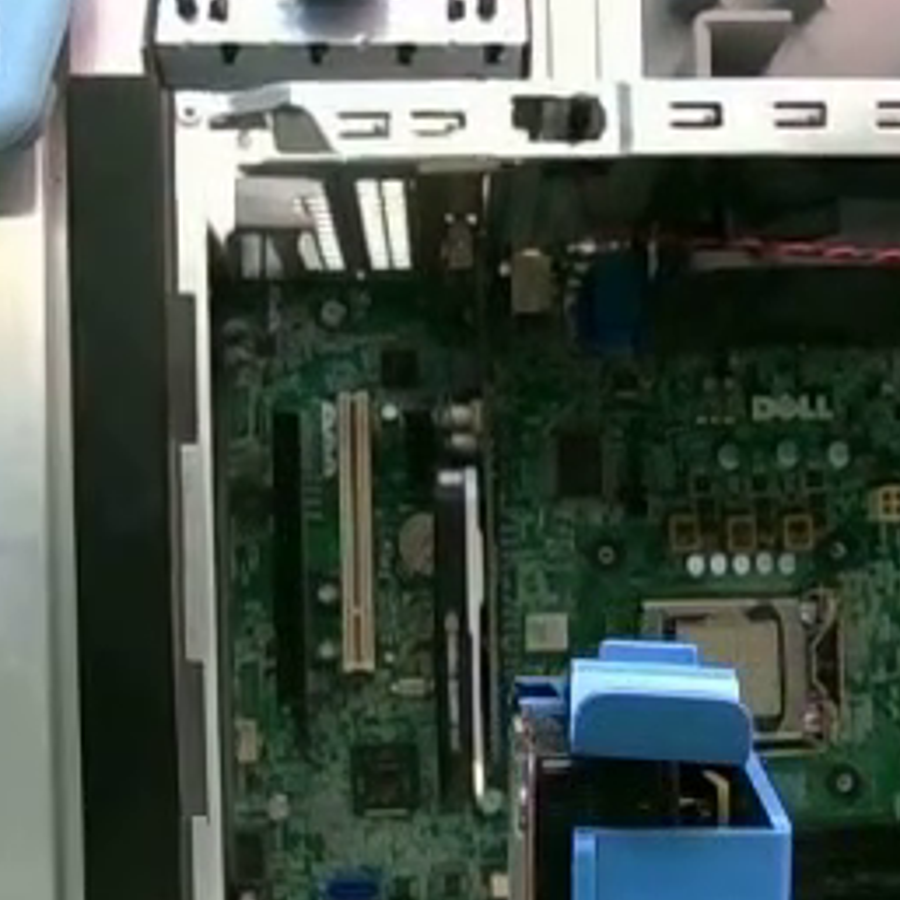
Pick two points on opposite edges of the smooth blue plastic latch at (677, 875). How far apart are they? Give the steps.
Physical span ≈ 1.9 cm
Opposite edges: (572, 875), (789, 875)
Apparent span = 789 - 572 = 217 px
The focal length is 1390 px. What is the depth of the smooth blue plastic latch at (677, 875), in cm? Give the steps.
Depth = focal length * physical span / apparent span = 1390 * 1.9 / 217 = 12.2 cm
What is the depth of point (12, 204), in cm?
44.5
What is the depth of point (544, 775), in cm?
12.9
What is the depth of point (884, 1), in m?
0.46
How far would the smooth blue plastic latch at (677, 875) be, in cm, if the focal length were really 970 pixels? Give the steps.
Depth = focal length * physical span / apparent span = 970 * 1.9 / 217 = 8.5 cm
